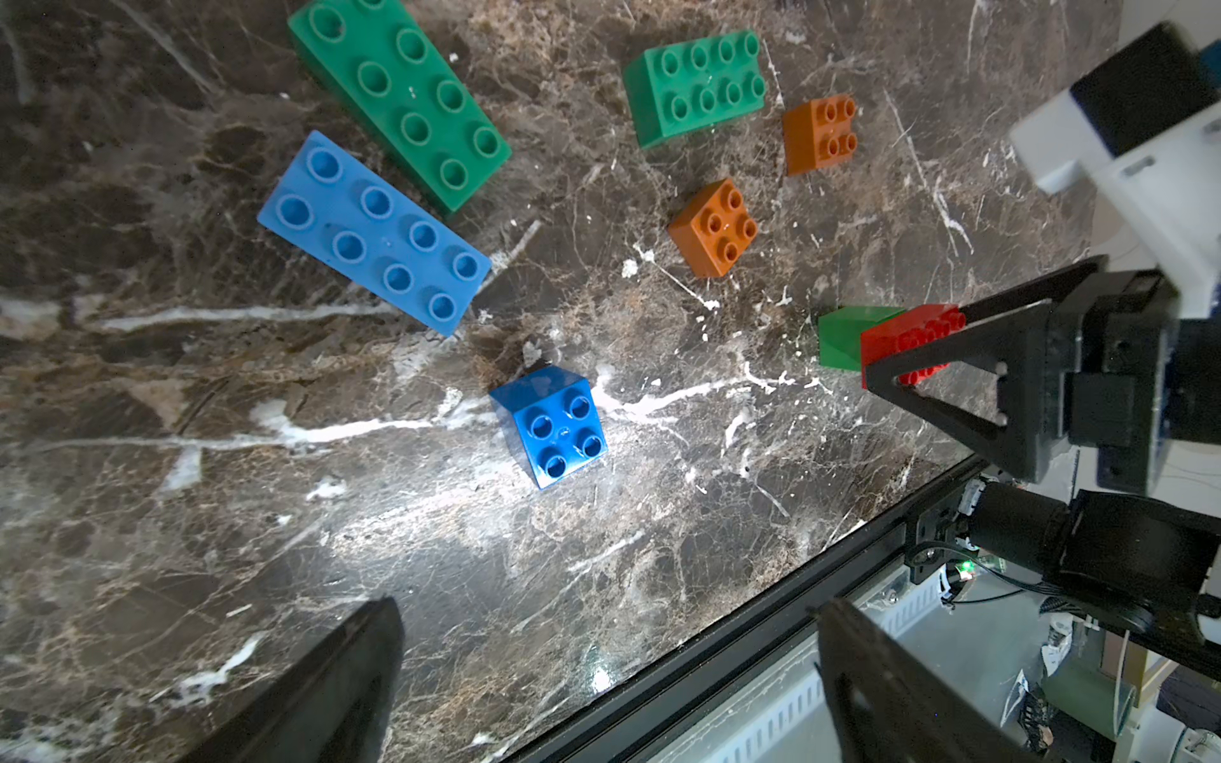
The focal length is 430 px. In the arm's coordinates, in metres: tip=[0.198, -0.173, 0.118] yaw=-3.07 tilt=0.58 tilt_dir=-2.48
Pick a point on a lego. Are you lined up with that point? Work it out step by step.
Lego: pixel (366, 51)
Going straight down, the gripper lands at: (486, 464)
Gap right in the image: about -0.036 m
Gap up in the image: about 0.138 m
Image right, in the arm's axes = (cos(yaw), sin(yaw)) = (cos(-3.07), sin(-3.07)) = (-0.997, -0.072)
Image up, in the arm's axes = (-sin(yaw), cos(yaw)) = (0.072, -0.997)
Move = gap right * image right + gap up * image up = -0.036 * (-0.997, -0.072) + 0.138 * (0.072, -0.997) = (0.046, -0.135) m
Goal = tip + move = (0.198, -0.173) + (0.046, -0.135) = (0.244, -0.308) m
Length of the move = sqrt(0.046^2 + (-0.135)^2) = 0.143 m
Lined up (within 0.02 m)? 0.143 >= 0.02, so no
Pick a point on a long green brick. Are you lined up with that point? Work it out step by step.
Long green brick: pixel (841, 327)
Going straight down, the gripper lands at: (486, 464)
Gap right in the image: about 0.220 m
Gap up in the image: about 0.053 m
Image right, in the arm's axes = (cos(yaw), sin(yaw)) = (cos(-3.07), sin(-3.07)) = (-0.997, -0.072)
Image up, in the arm's axes = (-sin(yaw), cos(yaw)) = (0.072, -0.997)
Move = gap right * image right + gap up * image up = 0.220 * (-0.997, -0.072) + 0.053 * (0.072, -0.997) = (-0.216, -0.069) m
Goal = tip + move = (0.198, -0.173) + (-0.216, -0.069) = (-0.018, -0.242) m
Length of the move = sqrt((-0.216)^2 + (-0.069)^2) = 0.227 m
Lined up (within 0.02 m)? 0.227 >= 0.02, so no
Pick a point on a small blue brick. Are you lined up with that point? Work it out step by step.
Small blue brick: pixel (332, 210)
Going straight down, the gripper lands at: (486, 464)
Gap right in the image: about -0.049 m
Gap up in the image: about 0.093 m
Image right, in the arm's axes = (cos(yaw), sin(yaw)) = (cos(-3.07), sin(-3.07)) = (-0.997, -0.072)
Image up, in the arm's axes = (-sin(yaw), cos(yaw)) = (0.072, -0.997)
Move = gap right * image right + gap up * image up = -0.049 * (-0.997, -0.072) + 0.093 * (0.072, -0.997) = (0.056, -0.089) m
Goal = tip + move = (0.198, -0.173) + (0.056, -0.089) = (0.254, -0.262) m
Length of the move = sqrt(0.056^2 + (-0.089)^2) = 0.105 m
Lined up (within 0.02 m)? 0.105 >= 0.02, so no
